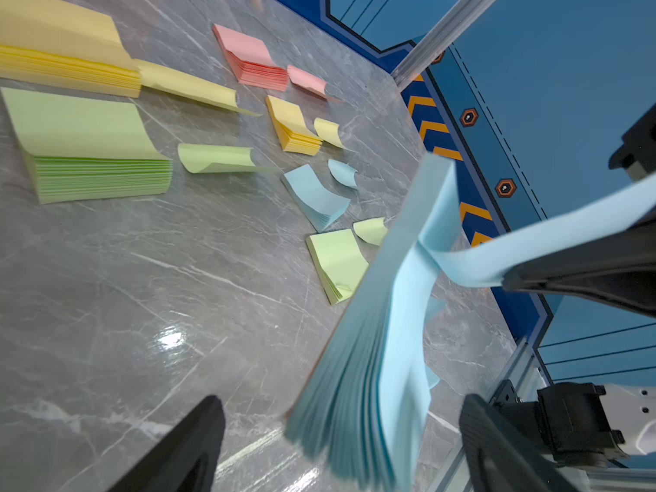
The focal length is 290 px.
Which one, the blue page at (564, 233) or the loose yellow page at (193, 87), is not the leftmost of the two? The blue page.
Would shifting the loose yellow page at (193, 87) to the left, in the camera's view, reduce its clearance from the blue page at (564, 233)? No.
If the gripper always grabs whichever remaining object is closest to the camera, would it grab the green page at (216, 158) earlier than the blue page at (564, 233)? No.
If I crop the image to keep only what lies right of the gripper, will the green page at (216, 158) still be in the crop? No.
